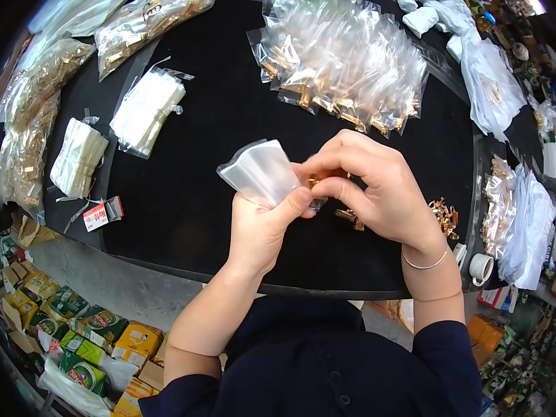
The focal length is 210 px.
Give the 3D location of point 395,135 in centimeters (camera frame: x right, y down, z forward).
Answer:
(18.7, -12.0, 29.1)

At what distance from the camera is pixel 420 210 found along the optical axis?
0.15 m

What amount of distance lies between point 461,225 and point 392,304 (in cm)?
38.8

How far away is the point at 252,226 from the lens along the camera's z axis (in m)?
0.21

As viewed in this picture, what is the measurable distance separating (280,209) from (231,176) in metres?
0.06

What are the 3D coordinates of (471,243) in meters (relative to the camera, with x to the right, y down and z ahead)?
(0.461, 0.082, 0.346)

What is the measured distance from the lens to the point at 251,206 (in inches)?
8.40

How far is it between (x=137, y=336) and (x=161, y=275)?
1.354ft

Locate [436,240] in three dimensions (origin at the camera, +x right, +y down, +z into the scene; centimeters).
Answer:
(16.0, 3.2, 17.0)

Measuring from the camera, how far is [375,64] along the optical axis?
0.24m

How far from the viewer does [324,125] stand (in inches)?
10.98

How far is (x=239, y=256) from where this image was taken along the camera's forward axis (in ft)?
0.69

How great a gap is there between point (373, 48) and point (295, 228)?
30.5 centimetres

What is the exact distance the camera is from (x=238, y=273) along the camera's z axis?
0.699 ft

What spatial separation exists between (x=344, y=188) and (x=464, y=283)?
0.49 m

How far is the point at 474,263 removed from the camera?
0.34 metres

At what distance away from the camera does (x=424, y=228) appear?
0.15m
